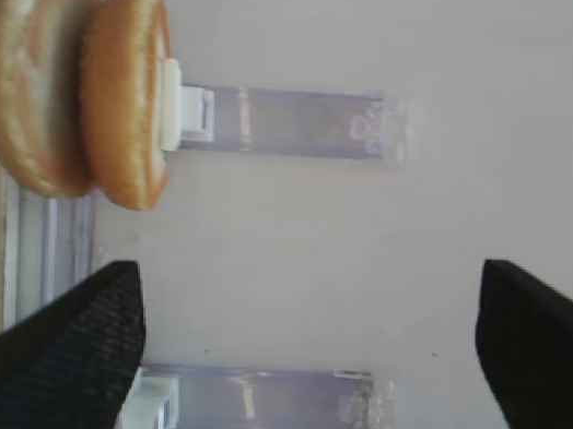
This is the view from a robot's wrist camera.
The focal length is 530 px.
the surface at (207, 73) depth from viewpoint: 10.9 in.
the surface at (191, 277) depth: 11.3 in.
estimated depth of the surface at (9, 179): 11.3 in.
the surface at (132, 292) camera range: 4.6 in.
